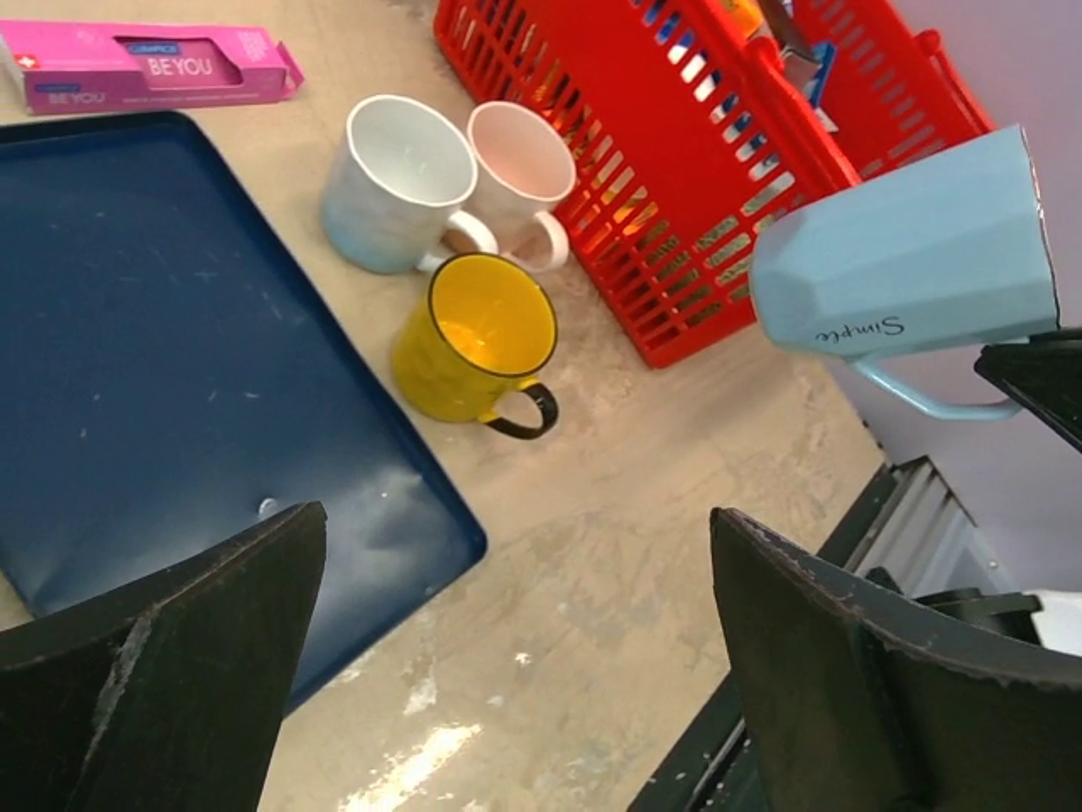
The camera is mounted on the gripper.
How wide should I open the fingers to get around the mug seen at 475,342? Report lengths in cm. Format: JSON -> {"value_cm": 10.5}
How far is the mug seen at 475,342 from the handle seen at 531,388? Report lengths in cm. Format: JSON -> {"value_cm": 9.0}
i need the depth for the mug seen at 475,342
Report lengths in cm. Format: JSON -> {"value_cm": 48.0}
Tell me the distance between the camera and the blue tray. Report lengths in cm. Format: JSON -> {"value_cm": 37.8}
